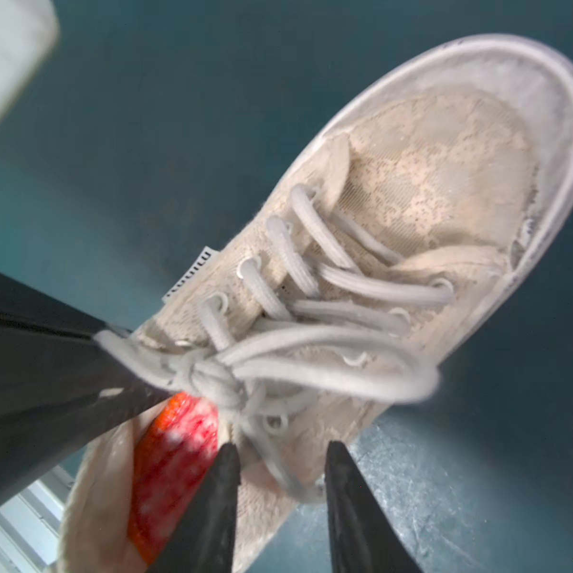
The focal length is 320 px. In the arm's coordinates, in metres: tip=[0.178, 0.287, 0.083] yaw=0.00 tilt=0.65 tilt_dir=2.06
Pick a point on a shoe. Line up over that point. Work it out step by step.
Shoe: at (438, 174)
Spot straight below the gripper: (297, 451)
Error right in the image ≈ 0.048 m
Error up in the image ≈ 0.091 m
Image right, in the arm's axes = (cos(yaw), sin(yaw)) = (cos(0.00), sin(0.00)) = (1.000, 0.000)
Image up, in the arm's axes = (-sin(yaw), cos(yaw)) = (0.000, 1.000)
Move = error right × image right + error up × image up = 0.048 × (1.000, 0.000) + 0.091 × (0.000, 1.000) = (0.048, 0.091) m
Goal = tip + move = (0.178, 0.287) + (0.048, 0.091) = (0.226, 0.378) m
Length of the move = √(0.048² + 0.091²) = 0.103 m
Lined up to begin with (within 0.02 m)? 0.103 ≥ 0.02, so no
